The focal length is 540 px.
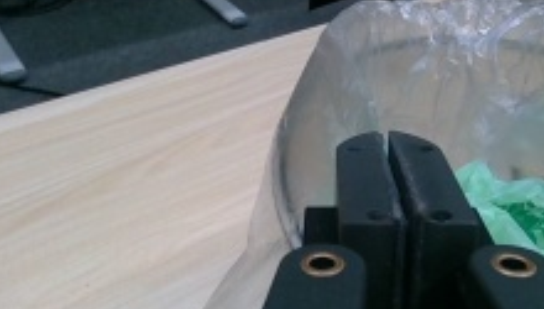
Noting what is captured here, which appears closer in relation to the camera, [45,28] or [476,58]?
[476,58]

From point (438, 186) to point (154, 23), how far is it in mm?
1968

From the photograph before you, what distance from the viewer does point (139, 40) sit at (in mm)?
1855

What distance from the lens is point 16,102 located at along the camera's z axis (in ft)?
5.178

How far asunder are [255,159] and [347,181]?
0.300 m

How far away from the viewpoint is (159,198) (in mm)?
359

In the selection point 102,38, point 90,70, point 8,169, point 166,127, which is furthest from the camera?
point 102,38

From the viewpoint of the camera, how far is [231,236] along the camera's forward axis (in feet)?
1.105

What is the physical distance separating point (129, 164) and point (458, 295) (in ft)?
1.078

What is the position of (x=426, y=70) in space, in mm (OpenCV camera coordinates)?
(62, -34, 210)

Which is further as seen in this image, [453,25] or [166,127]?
[166,127]

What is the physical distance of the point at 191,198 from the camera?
1.182 ft

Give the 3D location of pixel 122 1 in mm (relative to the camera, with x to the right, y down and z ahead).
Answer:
(-551, -574, 2067)

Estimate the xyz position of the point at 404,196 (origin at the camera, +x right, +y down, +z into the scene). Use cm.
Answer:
(2.3, 0.7, 9.0)

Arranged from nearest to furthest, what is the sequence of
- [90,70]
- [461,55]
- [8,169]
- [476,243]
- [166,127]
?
[476,243], [461,55], [8,169], [166,127], [90,70]

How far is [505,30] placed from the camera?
0.211 m

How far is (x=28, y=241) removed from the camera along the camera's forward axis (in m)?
0.331

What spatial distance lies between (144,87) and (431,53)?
296mm

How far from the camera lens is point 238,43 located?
187.4 cm

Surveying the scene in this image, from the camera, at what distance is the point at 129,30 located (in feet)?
6.231

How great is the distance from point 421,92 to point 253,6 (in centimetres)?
196.1

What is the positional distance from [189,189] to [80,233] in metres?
0.071

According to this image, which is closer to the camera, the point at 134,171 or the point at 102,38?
the point at 134,171
